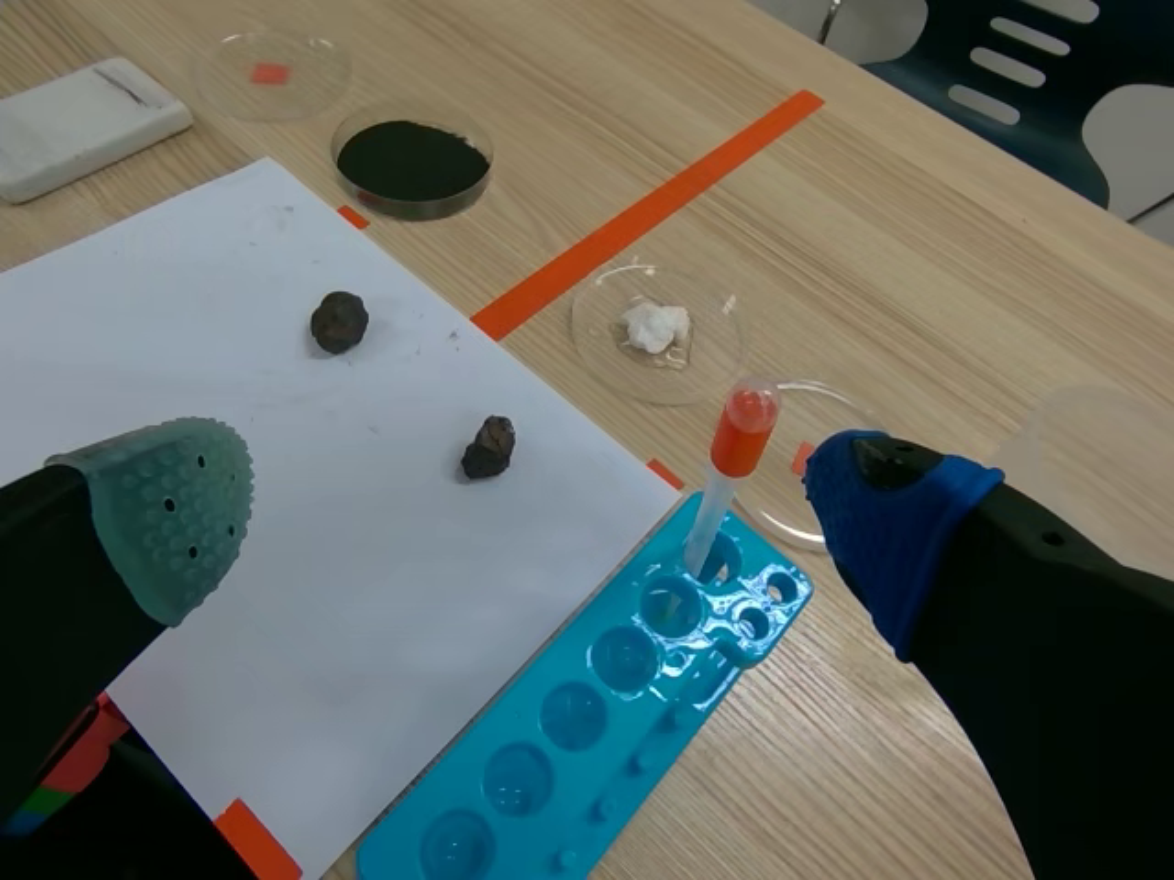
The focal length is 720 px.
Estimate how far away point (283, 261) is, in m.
0.362
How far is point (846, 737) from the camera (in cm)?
28.1
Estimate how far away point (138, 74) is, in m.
0.396
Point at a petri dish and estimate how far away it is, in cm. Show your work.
Location: (699, 367)
Edges: (572, 311), (745, 360)
Apparent size = √((745 − 572)² + (360 − 311)²) = 180 px
Real size ≈ 9.3 cm
Depth = focal length × real size / apparent size = 720 × 9.3 / 180 = 37.2 cm
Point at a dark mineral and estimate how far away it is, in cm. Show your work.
Location: (487, 457)
Edges: (473, 478), (510, 422)
Apparent size = √((510 − 473)² + (478 − 422)²) = 67 px
Real size ≈ 2.9 cm
Depth = focal length × real size / apparent size = 720 × 2.9 / 67 = 31.2 cm
